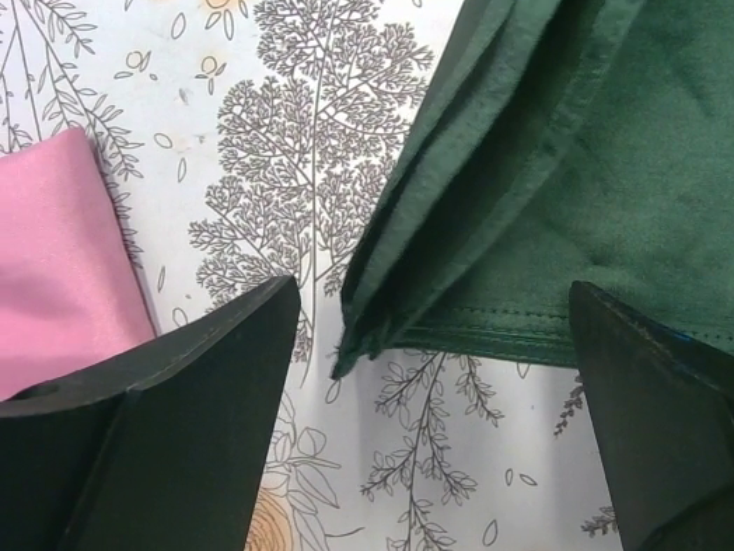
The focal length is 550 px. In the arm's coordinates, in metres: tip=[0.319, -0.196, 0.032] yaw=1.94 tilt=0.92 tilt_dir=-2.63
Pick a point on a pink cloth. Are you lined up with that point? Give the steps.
Pink cloth: pixel (73, 310)
Going straight down, the gripper lands at: (432, 291)
Offset right in the picture ≈ -0.116 m
Offset up in the picture ≈ -0.009 m
Picture right, in the arm's axes = (cos(yaw), sin(yaw)) = (cos(1.94), sin(1.94)) = (-0.361, 0.933)
Picture up, in the arm's axes = (-sin(yaw), cos(yaw)) = (-0.933, -0.361)
Move = offset right × picture right + offset up × picture up = -0.116 × (-0.361, 0.933) + (-0.009) × (-0.933, -0.361) = (0.050, -0.105) m
Goal = tip + move = (0.319, -0.196) + (0.050, -0.105) = (0.369, -0.301) m
Distance to move = √(0.050² + (-0.105)²) = 0.116 m
Lined up (within 0.02 m)? 0.116 ≥ 0.02, so no
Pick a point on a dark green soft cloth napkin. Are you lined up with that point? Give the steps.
Dark green soft cloth napkin: pixel (654, 122)
Going straight down, the gripper lands at: (432, 291)
Offset right in the picture ≈ 0.060 m
Offset up in the picture ≈ 0.047 m
Picture right, in the arm's axes = (cos(yaw), sin(yaw)) = (cos(1.94), sin(1.94)) = (-0.361, 0.933)
Picture up, in the arm's axes = (-sin(yaw), cos(yaw)) = (-0.933, -0.361)
Move = offset right × picture right + offset up × picture up = 0.060 × (-0.361, 0.933) + 0.047 × (-0.933, -0.361) = (-0.066, 0.039) m
Goal = tip + move = (0.319, -0.196) + (-0.066, 0.039) = (0.253, -0.157) m
Distance to move = √((-0.066)² + 0.039²) = 0.077 m
Lined up (within 0.02 m)? 0.077 ≥ 0.02, so no
